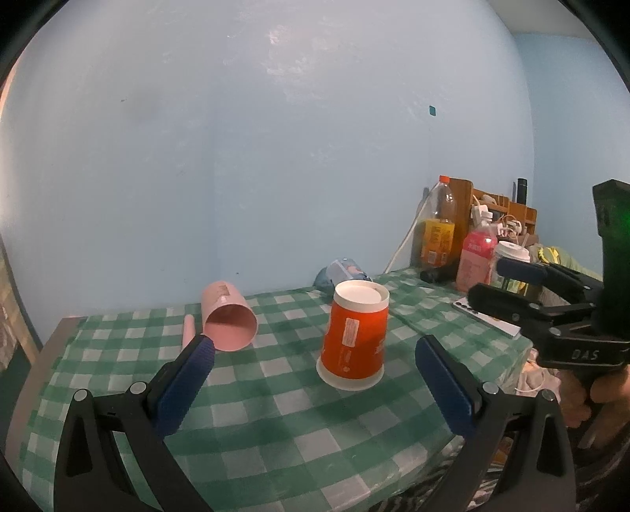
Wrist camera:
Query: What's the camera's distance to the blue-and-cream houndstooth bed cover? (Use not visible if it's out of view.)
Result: not visible
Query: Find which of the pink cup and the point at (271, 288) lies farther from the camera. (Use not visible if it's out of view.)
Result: the point at (271, 288)
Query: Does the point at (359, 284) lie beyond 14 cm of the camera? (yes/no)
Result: yes
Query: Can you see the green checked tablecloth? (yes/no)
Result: yes
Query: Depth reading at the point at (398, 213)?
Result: 58.7 cm
